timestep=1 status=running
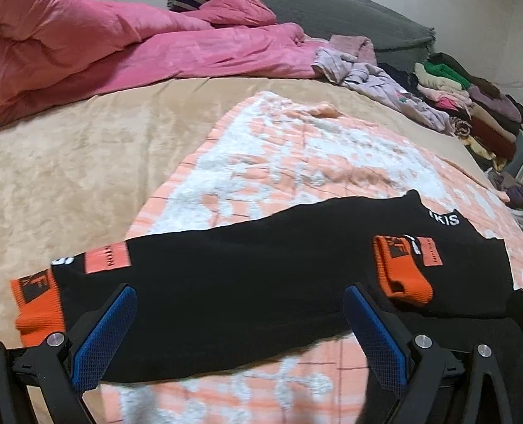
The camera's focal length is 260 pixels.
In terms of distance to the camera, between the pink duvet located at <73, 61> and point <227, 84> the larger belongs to point <227, 84>.
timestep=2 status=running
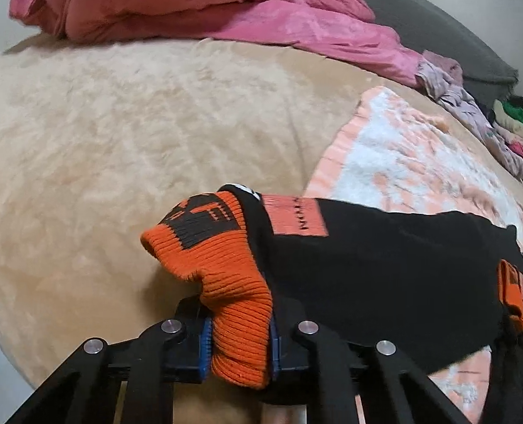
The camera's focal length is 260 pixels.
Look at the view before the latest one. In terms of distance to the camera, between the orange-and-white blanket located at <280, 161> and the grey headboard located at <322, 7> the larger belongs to the grey headboard.
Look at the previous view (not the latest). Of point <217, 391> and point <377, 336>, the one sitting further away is point <217, 391>.
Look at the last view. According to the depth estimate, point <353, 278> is 14.3 centimetres from the camera.
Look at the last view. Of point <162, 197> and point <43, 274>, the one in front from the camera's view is point <43, 274>.
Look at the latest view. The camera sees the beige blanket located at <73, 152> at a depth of 16.1 centimetres.
